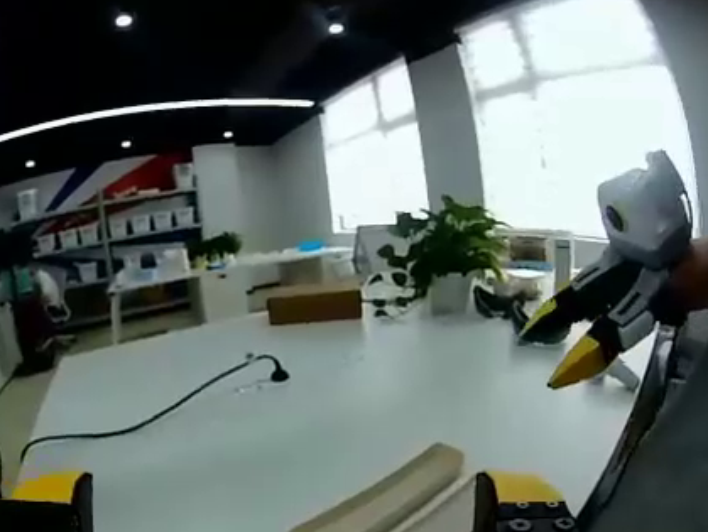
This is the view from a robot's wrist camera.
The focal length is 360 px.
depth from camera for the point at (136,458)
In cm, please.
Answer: Approximately 41.3 centimeters.
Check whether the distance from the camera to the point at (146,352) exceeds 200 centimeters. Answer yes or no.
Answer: No
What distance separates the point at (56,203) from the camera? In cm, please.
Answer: Close to 432.2 centimeters.
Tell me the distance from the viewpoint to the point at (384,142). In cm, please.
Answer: I'd say 397.8 centimeters.
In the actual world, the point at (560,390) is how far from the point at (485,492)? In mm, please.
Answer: They're about 606 millimeters apart.
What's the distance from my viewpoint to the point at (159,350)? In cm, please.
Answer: The point at (159,350) sits about 92.7 centimeters away.
